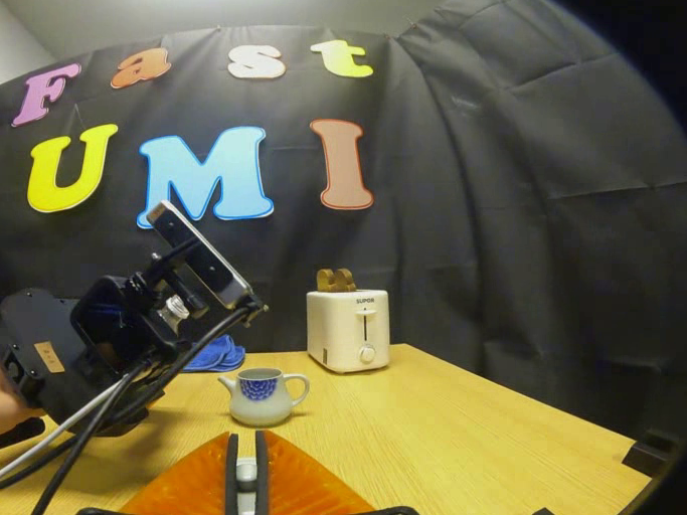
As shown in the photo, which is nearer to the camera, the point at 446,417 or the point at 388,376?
the point at 446,417

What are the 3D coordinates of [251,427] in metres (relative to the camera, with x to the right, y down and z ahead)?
(-0.096, 0.227, 0.318)

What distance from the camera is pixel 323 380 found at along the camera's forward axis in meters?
0.516

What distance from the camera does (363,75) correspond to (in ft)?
3.238

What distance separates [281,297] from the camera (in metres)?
0.769

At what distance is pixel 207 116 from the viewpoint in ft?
2.613

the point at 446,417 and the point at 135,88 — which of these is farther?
the point at 135,88

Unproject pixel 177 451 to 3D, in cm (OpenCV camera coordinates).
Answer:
(-15.4, 22.4, 23.8)

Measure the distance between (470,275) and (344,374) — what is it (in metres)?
0.453

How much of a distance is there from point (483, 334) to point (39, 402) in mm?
843

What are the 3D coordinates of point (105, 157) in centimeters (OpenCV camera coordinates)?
(-62.3, -34.9, 67.7)

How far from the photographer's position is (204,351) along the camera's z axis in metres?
0.616

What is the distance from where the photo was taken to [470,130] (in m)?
0.843

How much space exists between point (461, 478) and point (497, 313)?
1.958 ft

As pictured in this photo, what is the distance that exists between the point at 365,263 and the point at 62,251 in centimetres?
80.8

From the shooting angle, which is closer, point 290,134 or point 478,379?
point 478,379

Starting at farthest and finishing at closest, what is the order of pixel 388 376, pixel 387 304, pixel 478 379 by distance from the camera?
pixel 387 304 > pixel 388 376 > pixel 478 379

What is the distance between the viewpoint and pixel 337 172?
0.865 metres

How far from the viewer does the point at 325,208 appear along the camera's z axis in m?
0.836

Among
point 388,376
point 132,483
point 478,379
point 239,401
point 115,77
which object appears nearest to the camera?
point 132,483

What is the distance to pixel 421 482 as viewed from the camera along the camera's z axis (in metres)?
0.200

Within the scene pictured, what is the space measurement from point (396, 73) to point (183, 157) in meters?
0.825

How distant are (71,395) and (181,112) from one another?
0.936 meters
